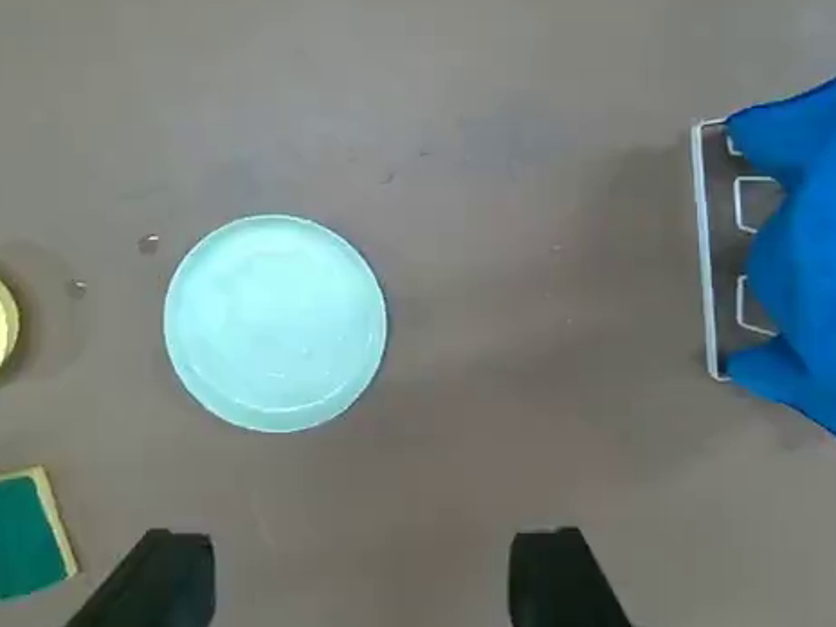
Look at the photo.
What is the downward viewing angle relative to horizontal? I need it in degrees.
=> Roughly 80 degrees
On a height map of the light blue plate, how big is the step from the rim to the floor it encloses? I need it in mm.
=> Roughly 14 mm
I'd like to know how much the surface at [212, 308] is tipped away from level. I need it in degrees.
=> Roughly 7 degrees
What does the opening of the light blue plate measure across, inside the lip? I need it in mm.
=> Roughly 171 mm
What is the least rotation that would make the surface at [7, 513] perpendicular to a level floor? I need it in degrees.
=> Roughly 88 degrees
